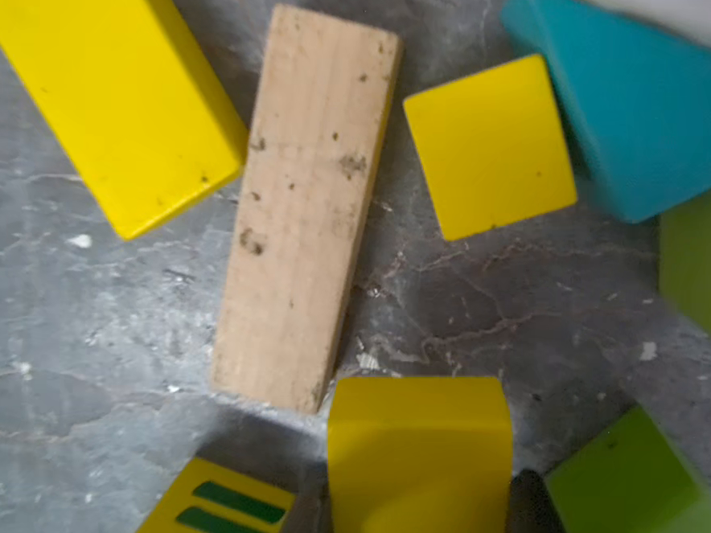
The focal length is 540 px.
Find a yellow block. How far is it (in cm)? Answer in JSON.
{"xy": [421, 442], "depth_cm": 8.6}
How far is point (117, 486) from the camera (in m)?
0.137
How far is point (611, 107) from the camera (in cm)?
8.7
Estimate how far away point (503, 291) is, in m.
0.123
